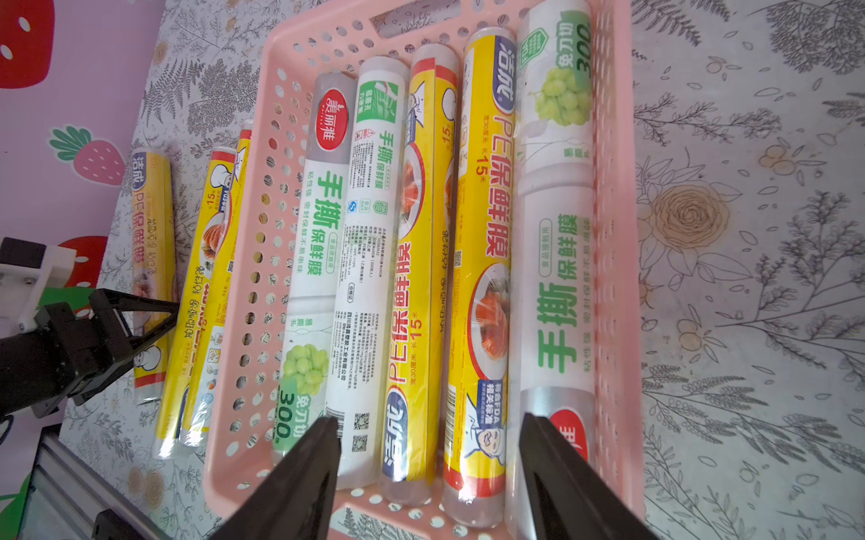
alignment move for the pale-pink basket at (329, 38)?
=> left 8.0 cm, up 13.1 cm
gripper pushed 10 cm where it points... still short of the PE-marked yellow roll at (211, 231)? Return a boolean.
=> true
How far does the camera sit from the pale-pink basket at (329, 38)?
=> 24.2 cm
